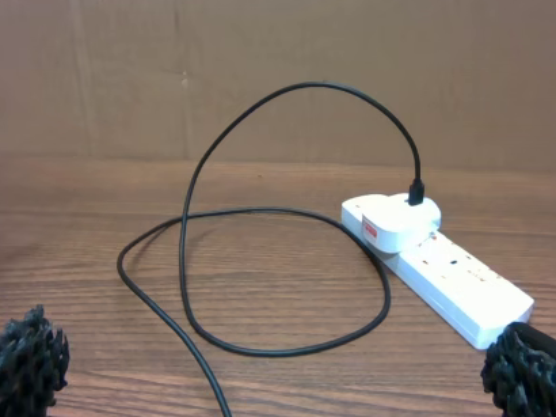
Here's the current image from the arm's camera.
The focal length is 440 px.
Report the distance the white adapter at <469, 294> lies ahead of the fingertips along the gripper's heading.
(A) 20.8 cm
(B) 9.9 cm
(A)
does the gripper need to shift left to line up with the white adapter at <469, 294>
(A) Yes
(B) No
(B)
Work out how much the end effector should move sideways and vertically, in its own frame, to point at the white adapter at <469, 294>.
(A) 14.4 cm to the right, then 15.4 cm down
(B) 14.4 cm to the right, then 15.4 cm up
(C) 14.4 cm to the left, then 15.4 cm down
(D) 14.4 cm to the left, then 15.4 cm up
(A)
